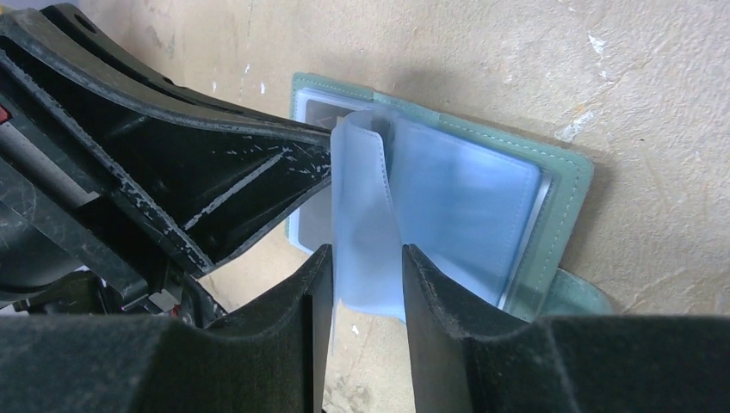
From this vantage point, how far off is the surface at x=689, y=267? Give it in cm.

Approx. 10.7 cm.

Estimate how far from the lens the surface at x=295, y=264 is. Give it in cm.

Approx. 26.4 cm.

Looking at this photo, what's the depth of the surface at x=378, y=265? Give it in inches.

Approx. 6.5 in.

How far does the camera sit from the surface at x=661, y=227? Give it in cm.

Approx. 10.9 cm.

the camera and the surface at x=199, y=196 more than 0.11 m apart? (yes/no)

Yes.

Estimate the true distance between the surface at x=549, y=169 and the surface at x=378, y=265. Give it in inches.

Approx. 3.2 in.

